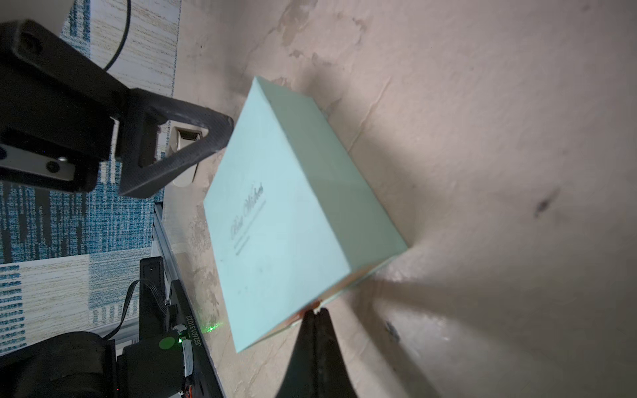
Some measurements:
Is the mint box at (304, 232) left or right of the gripper, and by how much?
=> 4 mm left.
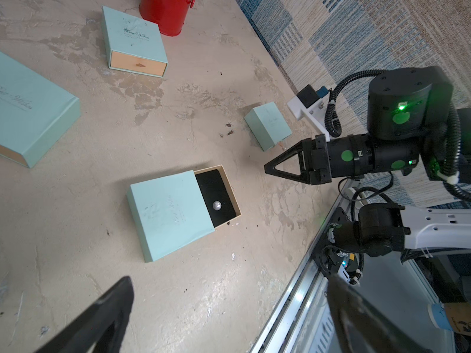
Is the box at (18, 112) left or right of the gripper, and by how much?
=> 218 mm left.
